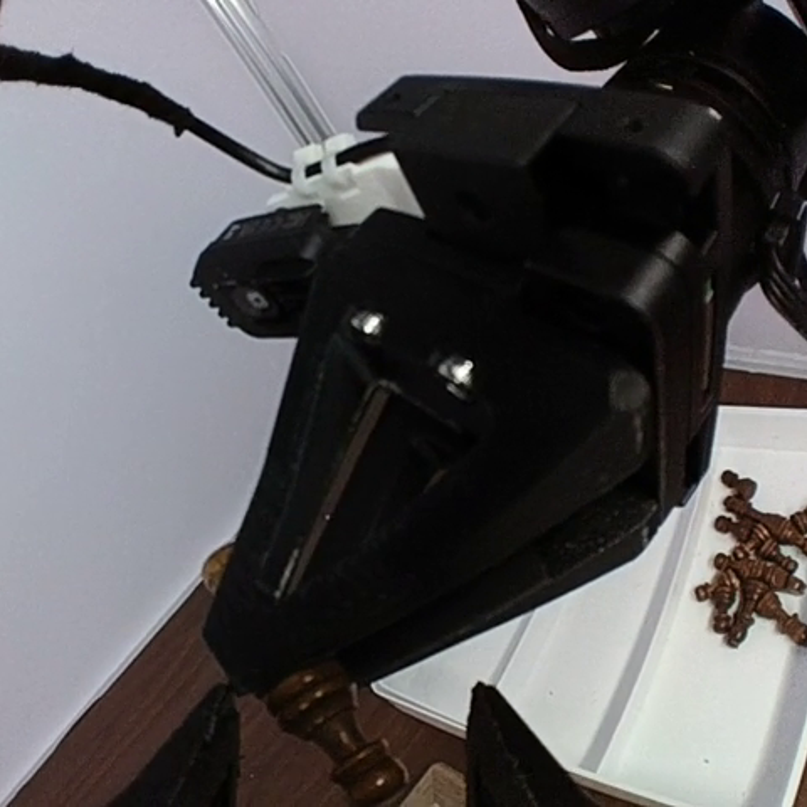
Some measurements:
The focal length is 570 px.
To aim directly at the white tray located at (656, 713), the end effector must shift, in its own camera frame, down.
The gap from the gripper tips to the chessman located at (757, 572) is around 31.4 cm.
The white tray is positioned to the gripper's right.
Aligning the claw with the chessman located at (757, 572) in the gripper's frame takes 24.9 cm right and 11.3 cm down.
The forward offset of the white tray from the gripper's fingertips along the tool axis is 11.2 cm.
